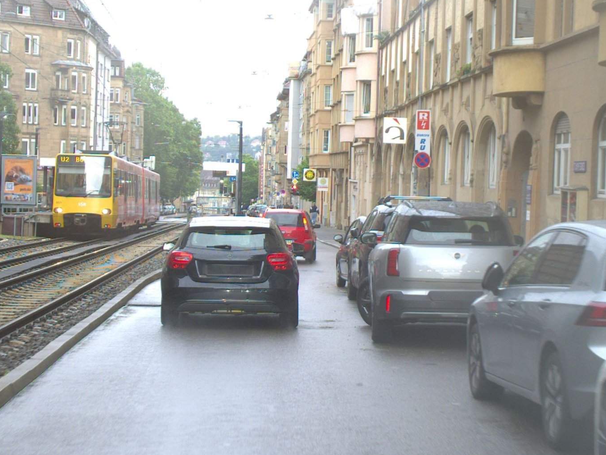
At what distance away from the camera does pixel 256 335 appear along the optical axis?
18.5 metres

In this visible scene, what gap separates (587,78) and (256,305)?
45.9ft

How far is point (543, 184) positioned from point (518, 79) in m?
2.38

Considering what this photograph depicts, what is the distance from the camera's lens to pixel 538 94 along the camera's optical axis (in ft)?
113

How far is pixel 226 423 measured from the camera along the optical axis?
35.8 ft

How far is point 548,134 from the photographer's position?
33.9 metres

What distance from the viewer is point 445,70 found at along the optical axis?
54.3 metres

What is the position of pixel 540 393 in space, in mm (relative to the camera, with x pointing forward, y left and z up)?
(10429, -1612, -1115)

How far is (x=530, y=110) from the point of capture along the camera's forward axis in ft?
120

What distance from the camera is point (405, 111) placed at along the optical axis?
221 ft

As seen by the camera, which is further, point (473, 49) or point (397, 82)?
point (397, 82)

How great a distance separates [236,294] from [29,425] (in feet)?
26.1

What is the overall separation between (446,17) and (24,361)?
1597 inches

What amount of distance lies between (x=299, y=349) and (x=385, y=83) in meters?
59.2

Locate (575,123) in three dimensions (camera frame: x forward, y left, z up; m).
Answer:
(32.07, -5.67, 2.14)

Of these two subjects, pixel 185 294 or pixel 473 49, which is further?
pixel 473 49

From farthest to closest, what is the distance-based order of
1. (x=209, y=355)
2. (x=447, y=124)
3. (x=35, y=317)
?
(x=447, y=124)
(x=35, y=317)
(x=209, y=355)

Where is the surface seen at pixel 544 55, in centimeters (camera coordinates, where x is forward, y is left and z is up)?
(3333, -523, 371)

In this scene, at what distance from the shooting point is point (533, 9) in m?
34.0

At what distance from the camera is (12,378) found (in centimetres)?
1276

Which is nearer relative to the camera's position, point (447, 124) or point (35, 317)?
point (35, 317)

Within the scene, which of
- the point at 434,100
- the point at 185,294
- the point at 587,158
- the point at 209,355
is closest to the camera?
the point at 209,355

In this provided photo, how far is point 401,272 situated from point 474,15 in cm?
3032
